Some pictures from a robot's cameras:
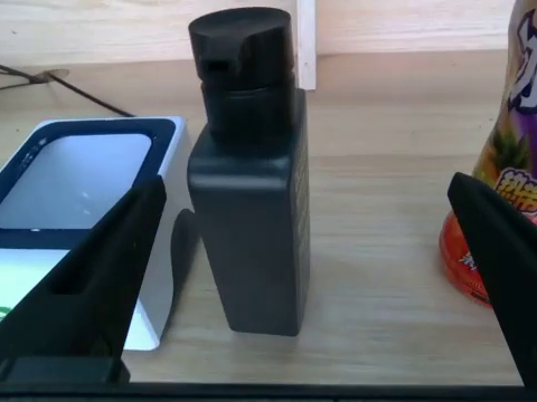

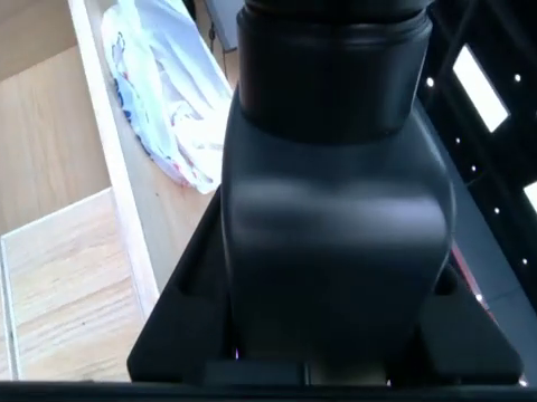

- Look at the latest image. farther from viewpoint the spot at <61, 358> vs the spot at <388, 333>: The spot at <61, 358>.
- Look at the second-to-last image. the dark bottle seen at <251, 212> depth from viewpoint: 4.8 inches.
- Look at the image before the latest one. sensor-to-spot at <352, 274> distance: 8.3 inches.
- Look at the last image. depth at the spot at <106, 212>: 14.0 inches.
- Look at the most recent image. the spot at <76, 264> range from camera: 13.8 inches.
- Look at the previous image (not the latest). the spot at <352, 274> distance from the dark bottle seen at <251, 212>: 4.3 inches.
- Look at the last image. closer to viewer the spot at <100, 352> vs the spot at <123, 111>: The spot at <100, 352>.
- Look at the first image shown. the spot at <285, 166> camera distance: 4.5 inches.
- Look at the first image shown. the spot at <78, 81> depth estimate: 18.1 inches.
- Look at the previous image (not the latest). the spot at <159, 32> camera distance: 18.2 inches.
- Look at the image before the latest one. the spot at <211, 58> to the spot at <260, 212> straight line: 1.9 inches.
